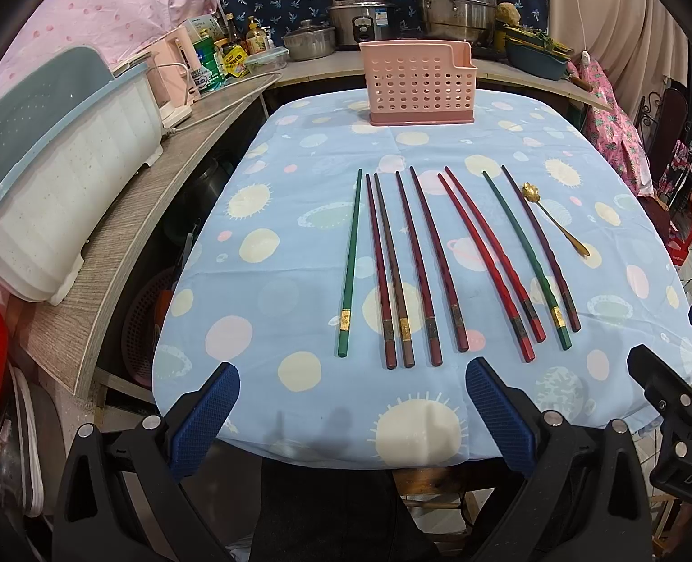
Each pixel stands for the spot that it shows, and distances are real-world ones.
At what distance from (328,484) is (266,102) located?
0.904 metres

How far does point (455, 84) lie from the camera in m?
0.334

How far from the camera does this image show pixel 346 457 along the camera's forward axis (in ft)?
0.564

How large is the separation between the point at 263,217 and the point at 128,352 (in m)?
0.469

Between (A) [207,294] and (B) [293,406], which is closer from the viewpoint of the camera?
(B) [293,406]

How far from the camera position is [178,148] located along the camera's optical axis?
1.223 ft

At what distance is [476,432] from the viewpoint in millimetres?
161

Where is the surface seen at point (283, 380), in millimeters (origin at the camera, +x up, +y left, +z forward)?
(-79, 50, 207)

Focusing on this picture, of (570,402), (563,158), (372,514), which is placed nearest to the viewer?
(570,402)

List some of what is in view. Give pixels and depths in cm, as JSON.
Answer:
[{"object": "wooden counter", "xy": [138, 239], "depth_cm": 25.0}, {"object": "blue patterned tablecloth", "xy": [304, 239], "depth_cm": 28.6}, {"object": "gold flower-headed spoon", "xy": [554, 220], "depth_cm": 25.0}, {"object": "pink perforated utensil holder", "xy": [419, 84], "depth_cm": 34.1}]

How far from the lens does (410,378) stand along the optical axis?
0.634 feet

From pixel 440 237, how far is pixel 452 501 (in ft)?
2.354

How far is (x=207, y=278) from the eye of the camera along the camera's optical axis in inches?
11.00

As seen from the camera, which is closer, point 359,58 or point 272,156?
point 272,156

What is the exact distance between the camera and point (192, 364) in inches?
8.81

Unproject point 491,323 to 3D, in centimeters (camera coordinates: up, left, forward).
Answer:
(-3.5, -12.0, 20.5)

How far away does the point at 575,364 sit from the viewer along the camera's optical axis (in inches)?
6.56

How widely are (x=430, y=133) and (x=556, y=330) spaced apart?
13.16 inches
